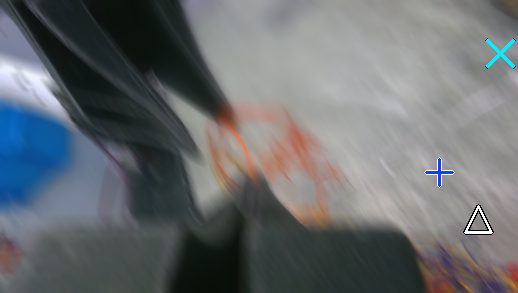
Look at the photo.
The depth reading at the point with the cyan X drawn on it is 11.5 in.
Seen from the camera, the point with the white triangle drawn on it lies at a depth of 9.8 in.
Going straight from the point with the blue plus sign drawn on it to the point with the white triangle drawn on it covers 2.1 in.
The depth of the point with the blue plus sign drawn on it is 10.9 in.
